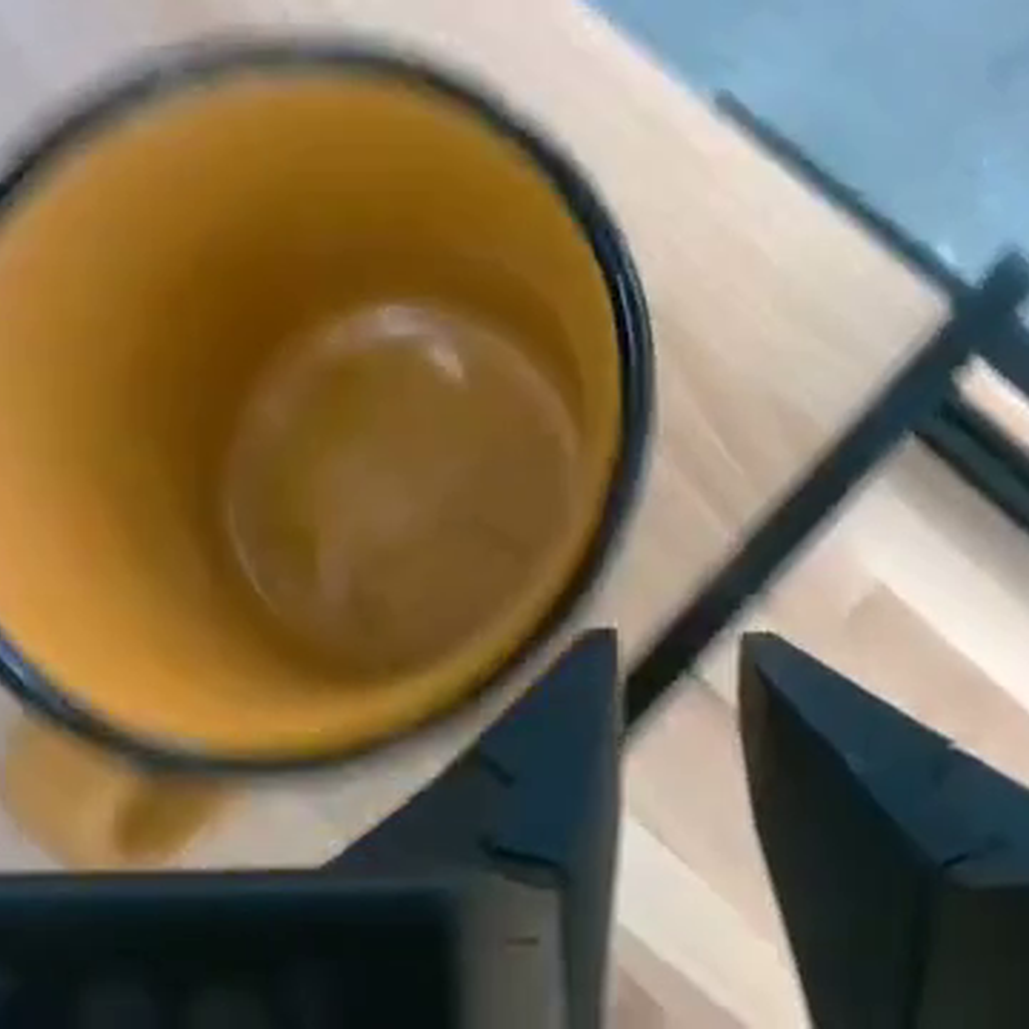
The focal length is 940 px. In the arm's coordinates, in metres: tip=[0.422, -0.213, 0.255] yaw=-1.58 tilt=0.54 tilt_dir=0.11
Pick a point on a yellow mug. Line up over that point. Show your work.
Yellow mug: at (270, 410)
Spot straight below the gripper: (696, 678)
Offset right in the image ≈ -0.094 m
Offset up in the image ≈ 0.059 m
Image right, in the arm's axes = (cos(yaw), sin(yaw)) = (cos(-1.58), sin(-1.58)) = (-0.009, -1.000)
Image up, in the arm's axes = (-sin(yaw), cos(yaw)) = (1.000, -0.009)
Move = offset right · image right + offset up · image up = -0.094 · (-0.009, -1.000) + 0.059 · (1.000, -0.009) = (0.060, 0.093) m
Target = tip + move = (0.422, -0.213) + (0.060, 0.093) = (0.482, -0.120) m
Length of the move = √(0.060² + 0.093²) = 0.111 m
Lined up before moving (within 0.02 m)? 0.111 ≥ 0.02, so no
